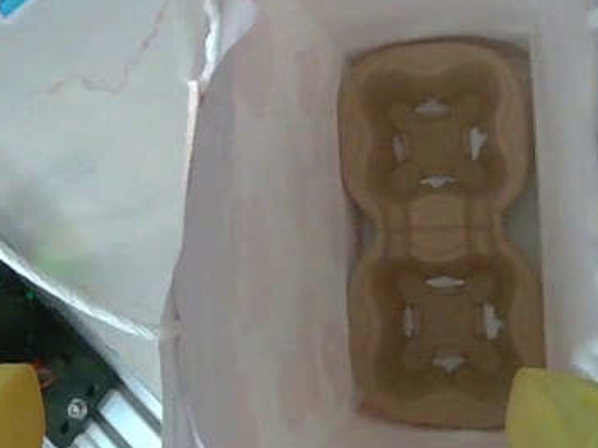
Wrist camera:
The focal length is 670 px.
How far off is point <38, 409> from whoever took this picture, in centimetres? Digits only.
9.6
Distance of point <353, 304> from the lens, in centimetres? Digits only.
39.6
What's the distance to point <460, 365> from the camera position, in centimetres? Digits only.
41.6
